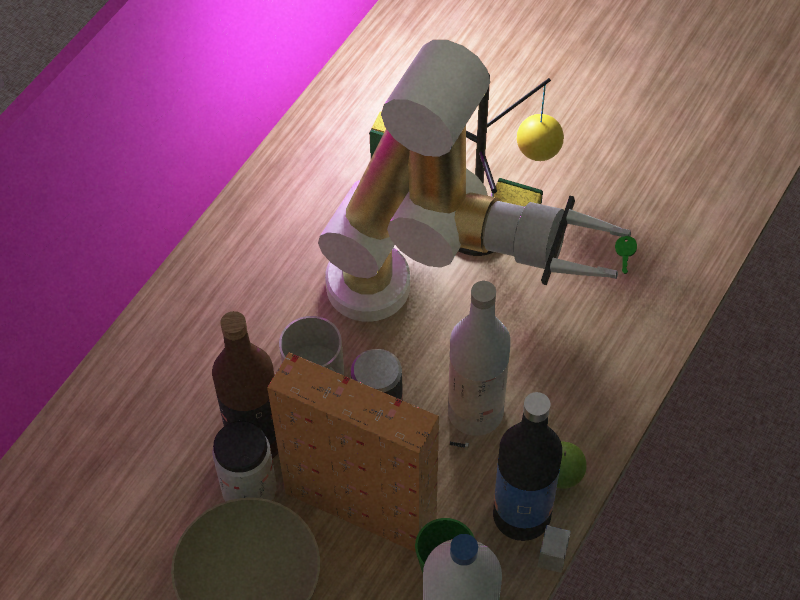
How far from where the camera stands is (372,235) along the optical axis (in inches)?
78.86

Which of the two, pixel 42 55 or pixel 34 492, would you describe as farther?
pixel 42 55

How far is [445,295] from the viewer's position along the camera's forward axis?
7.142 feet

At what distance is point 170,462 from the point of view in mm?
2040

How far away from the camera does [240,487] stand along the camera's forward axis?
1.928 metres

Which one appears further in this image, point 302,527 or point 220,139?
point 220,139

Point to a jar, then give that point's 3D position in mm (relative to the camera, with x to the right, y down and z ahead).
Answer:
[244,462], at (-192, 201, 1891)

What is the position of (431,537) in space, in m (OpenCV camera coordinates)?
(0.039, 0.296, 1.910)

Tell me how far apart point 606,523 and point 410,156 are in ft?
3.652

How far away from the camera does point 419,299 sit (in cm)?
217.4

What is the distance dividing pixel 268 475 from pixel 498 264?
1.603 feet

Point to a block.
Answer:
(554,549)

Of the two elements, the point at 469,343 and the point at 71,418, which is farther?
the point at 71,418

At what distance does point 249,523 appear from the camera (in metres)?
1.957

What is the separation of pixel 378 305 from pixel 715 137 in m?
0.602

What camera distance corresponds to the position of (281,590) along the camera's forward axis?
1938 millimetres

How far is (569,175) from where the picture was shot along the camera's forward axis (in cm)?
228.8

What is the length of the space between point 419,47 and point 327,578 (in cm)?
90.1

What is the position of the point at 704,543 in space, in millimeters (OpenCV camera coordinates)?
(533, 426, 2681)
